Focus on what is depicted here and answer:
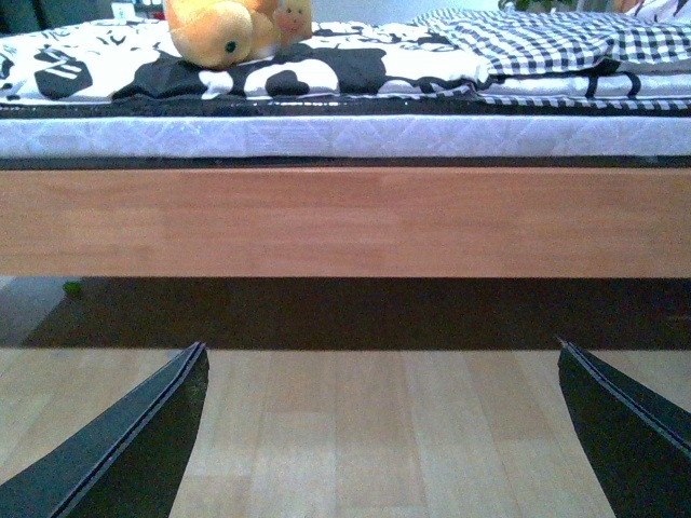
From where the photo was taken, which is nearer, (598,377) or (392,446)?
(598,377)

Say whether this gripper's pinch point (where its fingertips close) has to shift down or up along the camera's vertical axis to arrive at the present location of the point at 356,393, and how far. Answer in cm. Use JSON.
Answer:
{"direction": "down", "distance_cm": 22.5}

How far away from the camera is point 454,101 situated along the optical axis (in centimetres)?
61.3

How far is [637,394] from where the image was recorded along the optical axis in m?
0.080

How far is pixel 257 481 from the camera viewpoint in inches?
25.83

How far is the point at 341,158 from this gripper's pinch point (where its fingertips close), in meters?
0.545

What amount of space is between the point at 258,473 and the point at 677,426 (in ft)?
2.288

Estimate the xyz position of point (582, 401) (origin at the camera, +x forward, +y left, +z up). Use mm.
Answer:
(91, -51, -30)

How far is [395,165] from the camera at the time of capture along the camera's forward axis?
600mm

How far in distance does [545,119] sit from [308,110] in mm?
333

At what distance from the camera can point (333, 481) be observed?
2.142 ft

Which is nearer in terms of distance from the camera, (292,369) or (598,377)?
(598,377)

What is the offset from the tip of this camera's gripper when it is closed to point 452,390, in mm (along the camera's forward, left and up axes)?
(719, -198, -221)

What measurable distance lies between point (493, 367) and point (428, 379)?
14.0 centimetres

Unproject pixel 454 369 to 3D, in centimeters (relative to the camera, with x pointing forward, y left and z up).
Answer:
(86.6, -22.0, -21.5)

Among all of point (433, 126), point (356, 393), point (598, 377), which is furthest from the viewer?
point (356, 393)

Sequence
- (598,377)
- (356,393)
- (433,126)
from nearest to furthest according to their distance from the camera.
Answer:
1. (598,377)
2. (433,126)
3. (356,393)

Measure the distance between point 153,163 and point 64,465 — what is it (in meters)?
0.610

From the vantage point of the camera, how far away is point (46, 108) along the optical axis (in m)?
0.615

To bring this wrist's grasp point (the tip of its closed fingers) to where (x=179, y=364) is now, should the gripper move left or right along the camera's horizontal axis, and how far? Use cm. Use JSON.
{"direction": "left", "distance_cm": 4.2}

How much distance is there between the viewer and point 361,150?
613 mm

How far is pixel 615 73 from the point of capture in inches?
24.84

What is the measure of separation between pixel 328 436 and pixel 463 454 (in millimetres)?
224

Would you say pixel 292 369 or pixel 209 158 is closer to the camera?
pixel 209 158

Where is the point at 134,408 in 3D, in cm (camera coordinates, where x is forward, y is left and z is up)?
(7.6, 3.8, -2.6)

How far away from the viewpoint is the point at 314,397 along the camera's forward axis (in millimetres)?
805

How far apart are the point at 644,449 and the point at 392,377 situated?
2.629 ft
